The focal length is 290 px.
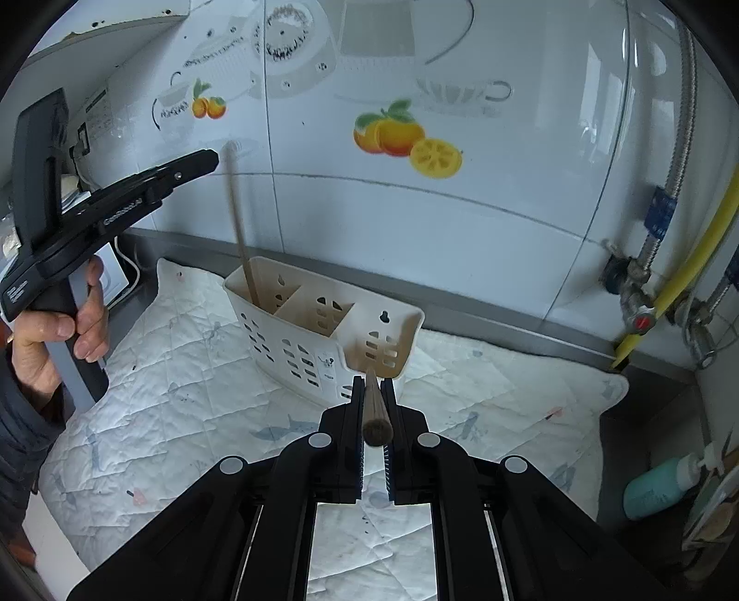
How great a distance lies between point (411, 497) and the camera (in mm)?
61

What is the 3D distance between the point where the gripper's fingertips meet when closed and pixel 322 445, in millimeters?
63

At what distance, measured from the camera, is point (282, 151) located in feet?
0.84

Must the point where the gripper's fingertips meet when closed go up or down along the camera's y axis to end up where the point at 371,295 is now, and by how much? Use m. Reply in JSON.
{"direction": "up", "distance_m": 0.054}

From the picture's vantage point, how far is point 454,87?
0.17m

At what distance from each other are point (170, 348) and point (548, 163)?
0.54 m

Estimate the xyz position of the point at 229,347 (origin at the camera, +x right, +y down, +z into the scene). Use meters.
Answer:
(-0.204, 0.048, 0.381)

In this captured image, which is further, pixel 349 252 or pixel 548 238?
pixel 349 252

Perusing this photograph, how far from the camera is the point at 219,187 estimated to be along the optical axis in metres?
0.32

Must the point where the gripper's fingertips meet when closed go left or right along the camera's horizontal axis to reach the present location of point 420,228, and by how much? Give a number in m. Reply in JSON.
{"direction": "right", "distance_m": 0.051}

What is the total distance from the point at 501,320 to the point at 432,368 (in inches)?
4.24

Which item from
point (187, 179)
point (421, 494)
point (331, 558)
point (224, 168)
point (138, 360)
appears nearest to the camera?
point (421, 494)

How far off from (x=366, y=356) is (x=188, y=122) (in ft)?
1.25

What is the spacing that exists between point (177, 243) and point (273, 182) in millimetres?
252

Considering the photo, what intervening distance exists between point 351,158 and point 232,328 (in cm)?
30.6

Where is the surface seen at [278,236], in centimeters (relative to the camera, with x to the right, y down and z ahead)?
(-11.5, -10.0, 34.1)

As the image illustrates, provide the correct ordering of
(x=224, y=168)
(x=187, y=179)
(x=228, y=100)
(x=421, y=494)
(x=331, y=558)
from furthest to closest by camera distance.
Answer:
1. (x=224, y=168)
2. (x=228, y=100)
3. (x=331, y=558)
4. (x=187, y=179)
5. (x=421, y=494)

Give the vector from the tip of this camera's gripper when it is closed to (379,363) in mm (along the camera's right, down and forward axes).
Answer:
(11, 15, 169)

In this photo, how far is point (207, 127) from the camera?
0.25m

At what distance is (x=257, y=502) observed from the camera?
5.7 centimetres

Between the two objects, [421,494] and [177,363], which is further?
[177,363]

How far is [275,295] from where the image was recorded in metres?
0.31

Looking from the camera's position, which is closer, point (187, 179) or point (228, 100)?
point (187, 179)

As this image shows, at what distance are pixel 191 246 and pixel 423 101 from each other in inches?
15.66

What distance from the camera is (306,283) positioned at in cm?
28.5

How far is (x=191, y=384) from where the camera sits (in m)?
0.33

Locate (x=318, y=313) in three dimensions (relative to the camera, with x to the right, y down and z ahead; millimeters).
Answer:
(-54, -1, 305)
